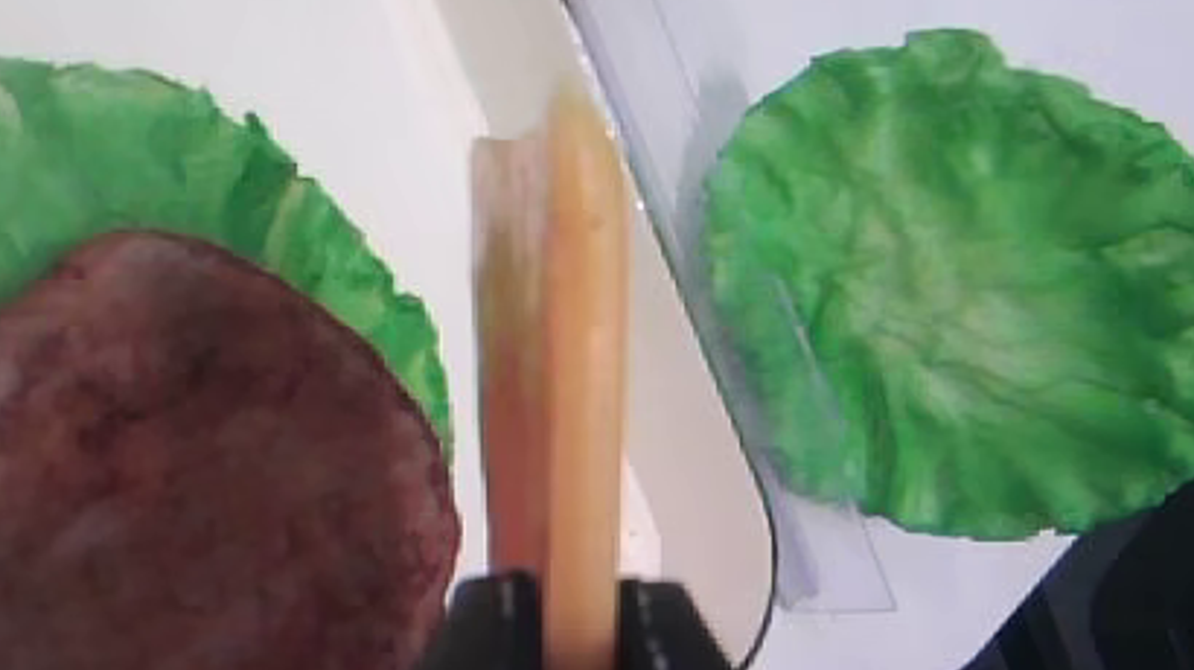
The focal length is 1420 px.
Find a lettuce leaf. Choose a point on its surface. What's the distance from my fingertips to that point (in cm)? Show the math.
Where the fingertips would meet: at (574, 640), depth ~ 12.1 cm
Lettuce leaf: at (977, 269), depth ~ 30.4 cm
Forward = object depth - fingertip depth = 30.4 - 12.1 = 18.3 cm
Right of the fingertips ~ 8.7 cm
Down from the fingertips ~ -3.7 cm
Total distance = sqrt(forward**2 + right**2 + down**2) = sqrt(18.3**2 + 8.7**2 + (-3.7)**2) = 20.6 cm
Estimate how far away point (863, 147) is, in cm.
30.7
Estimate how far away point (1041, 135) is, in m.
0.284
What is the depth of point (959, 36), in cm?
28.8
